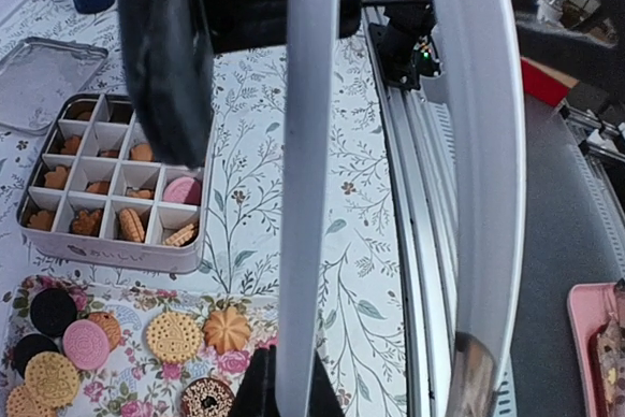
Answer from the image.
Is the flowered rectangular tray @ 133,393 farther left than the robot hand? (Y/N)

Y.

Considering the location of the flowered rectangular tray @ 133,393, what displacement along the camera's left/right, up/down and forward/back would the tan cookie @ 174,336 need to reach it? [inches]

1.3 inches left / 1.8 inches down / 1.1 inches back.

